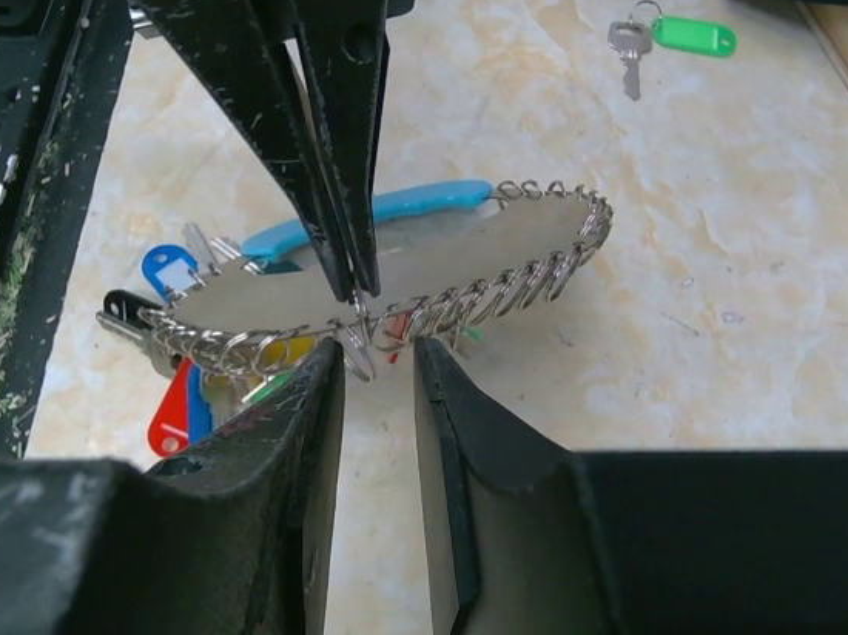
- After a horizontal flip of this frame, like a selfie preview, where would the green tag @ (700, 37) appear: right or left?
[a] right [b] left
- b
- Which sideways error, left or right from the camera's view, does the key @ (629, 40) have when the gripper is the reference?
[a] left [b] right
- b
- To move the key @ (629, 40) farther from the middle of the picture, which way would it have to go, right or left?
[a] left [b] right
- b
